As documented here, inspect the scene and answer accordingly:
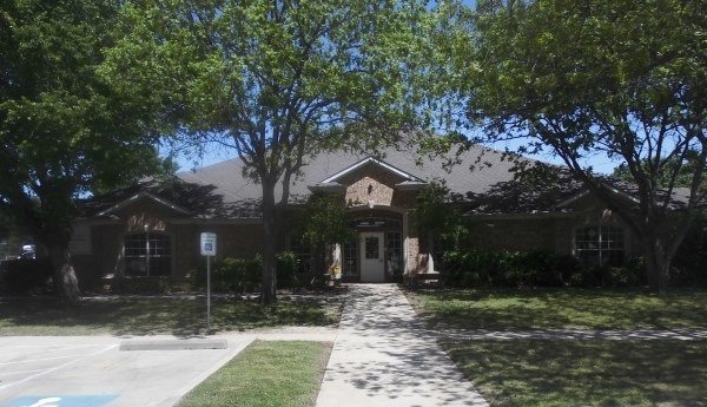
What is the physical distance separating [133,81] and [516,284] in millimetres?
14524

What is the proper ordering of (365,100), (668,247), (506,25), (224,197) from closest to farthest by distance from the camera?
(506,25) → (365,100) → (668,247) → (224,197)

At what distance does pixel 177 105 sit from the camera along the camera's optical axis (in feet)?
58.0

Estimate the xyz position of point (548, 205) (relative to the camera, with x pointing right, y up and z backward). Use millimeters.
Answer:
(7060, -85, -24578)

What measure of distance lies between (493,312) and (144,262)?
1394 centimetres

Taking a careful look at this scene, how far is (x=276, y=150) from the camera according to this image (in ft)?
59.9

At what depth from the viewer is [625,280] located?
23.7m

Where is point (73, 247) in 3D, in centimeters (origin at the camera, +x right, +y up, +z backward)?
(-1054, -164, -2558)

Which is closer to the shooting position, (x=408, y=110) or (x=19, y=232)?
(x=408, y=110)

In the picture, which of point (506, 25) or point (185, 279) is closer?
point (506, 25)

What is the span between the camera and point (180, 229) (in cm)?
2538

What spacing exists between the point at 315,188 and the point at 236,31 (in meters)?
9.16

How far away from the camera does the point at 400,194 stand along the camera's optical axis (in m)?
25.1

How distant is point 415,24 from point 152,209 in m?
13.1

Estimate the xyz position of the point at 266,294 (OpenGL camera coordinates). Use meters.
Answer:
(-2.47, -2.59, -19.36)

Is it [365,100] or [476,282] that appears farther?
[476,282]

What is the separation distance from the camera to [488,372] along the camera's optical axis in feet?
33.7

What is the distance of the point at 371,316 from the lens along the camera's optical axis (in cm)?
1739

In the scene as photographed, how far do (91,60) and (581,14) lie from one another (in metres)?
12.4

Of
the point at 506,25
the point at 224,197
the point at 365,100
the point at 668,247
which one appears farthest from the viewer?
the point at 224,197

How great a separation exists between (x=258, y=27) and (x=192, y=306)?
882 cm

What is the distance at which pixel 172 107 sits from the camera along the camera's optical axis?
17.8m

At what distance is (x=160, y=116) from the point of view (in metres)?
17.9
